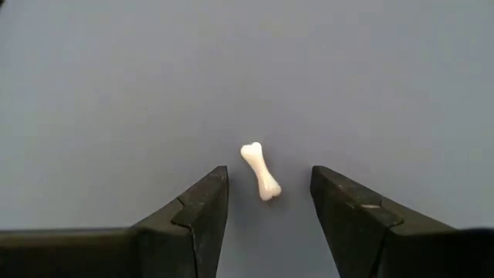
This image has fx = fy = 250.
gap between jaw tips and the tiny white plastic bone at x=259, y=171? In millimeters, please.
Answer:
Measured at the fingertips, my distance to the tiny white plastic bone at x=259, y=171 is 6 millimeters.
